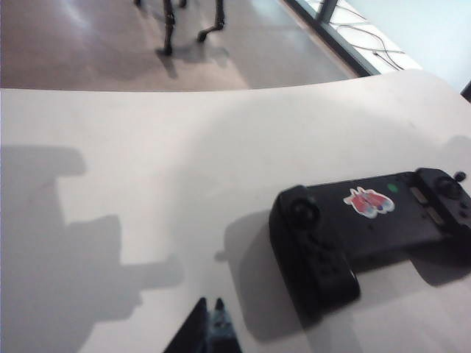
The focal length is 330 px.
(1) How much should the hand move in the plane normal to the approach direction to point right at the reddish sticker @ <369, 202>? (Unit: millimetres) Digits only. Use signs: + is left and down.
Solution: -130, 99
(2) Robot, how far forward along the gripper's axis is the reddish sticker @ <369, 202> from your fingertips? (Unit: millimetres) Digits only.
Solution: 208
